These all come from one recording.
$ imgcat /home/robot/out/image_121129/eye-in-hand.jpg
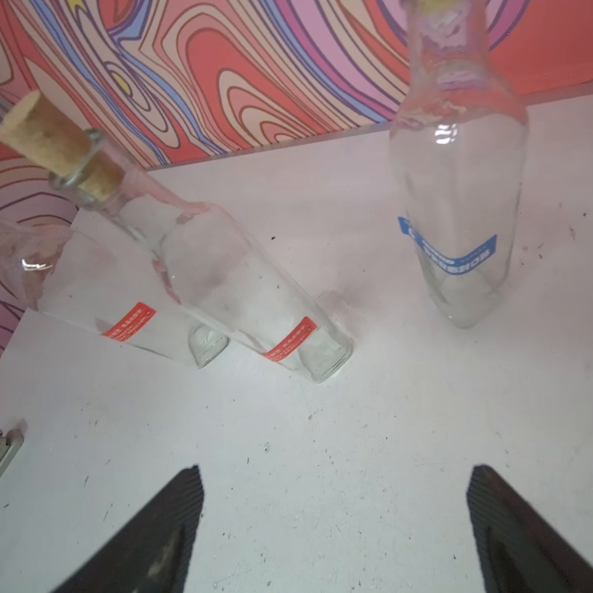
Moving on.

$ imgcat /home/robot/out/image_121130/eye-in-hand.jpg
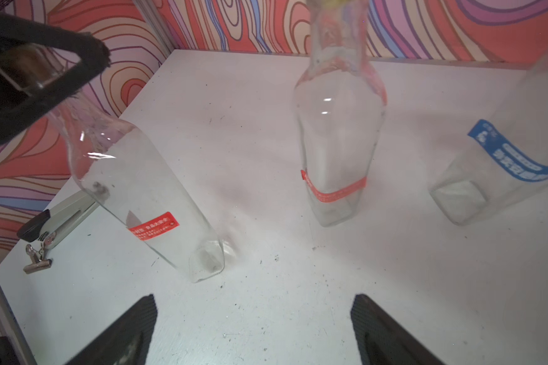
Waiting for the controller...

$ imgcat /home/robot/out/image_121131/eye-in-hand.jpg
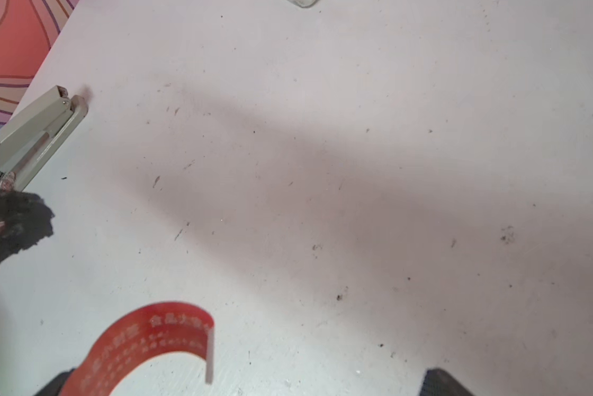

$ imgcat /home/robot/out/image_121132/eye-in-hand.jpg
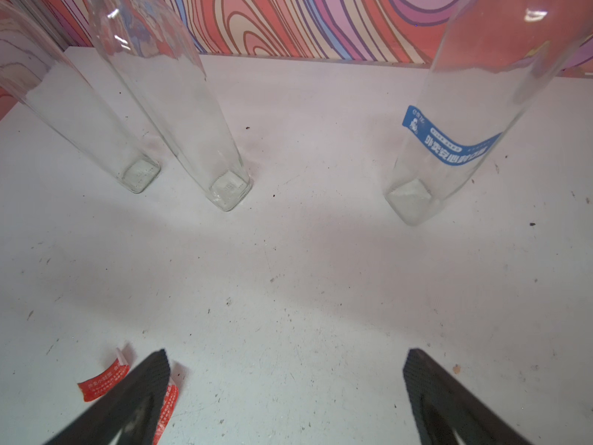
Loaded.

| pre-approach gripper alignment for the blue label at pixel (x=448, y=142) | 12 cm right; 5 cm up. |
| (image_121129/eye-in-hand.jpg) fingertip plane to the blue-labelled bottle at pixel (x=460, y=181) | 11 cm. |
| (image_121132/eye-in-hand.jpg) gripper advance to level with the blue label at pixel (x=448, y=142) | 12 cm. |
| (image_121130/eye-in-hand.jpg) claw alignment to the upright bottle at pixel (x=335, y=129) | 6 cm right; 6 cm up. |
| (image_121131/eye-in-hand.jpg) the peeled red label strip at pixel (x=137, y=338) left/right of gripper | Left. |
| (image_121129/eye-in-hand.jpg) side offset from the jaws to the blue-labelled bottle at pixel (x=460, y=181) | 6 cm right. |
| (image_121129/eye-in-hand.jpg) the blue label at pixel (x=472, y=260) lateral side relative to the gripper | Right. |
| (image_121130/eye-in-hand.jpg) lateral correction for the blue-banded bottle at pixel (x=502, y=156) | Right. |
